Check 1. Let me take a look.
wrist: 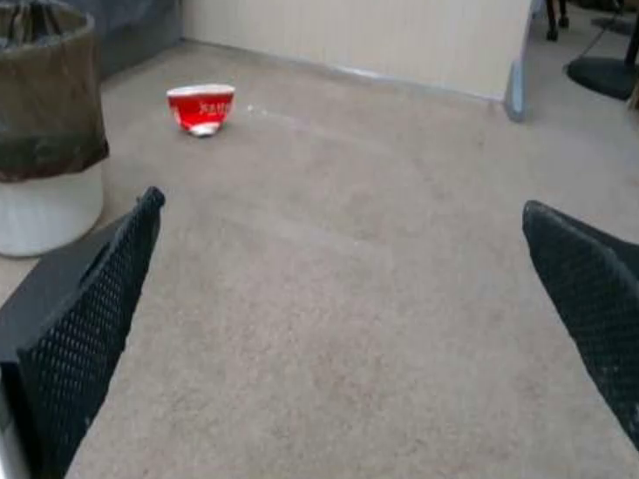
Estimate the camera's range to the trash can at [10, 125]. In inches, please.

22.0

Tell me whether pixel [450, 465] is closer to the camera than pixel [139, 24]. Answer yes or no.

yes

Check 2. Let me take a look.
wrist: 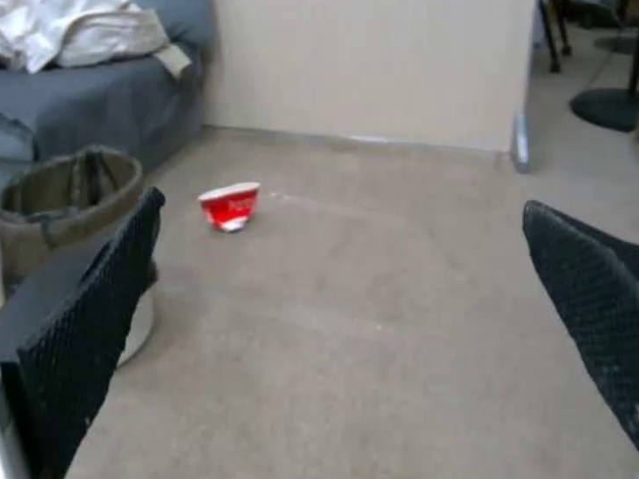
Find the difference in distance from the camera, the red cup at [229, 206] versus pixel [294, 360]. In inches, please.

13.1

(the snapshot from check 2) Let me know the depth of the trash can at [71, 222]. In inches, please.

25.1

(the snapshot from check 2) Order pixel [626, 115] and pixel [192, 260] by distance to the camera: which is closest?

pixel [192, 260]

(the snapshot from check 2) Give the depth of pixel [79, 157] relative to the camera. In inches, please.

32.4

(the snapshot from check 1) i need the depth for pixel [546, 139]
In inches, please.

47.2

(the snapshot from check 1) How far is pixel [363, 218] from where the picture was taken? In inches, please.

32.3

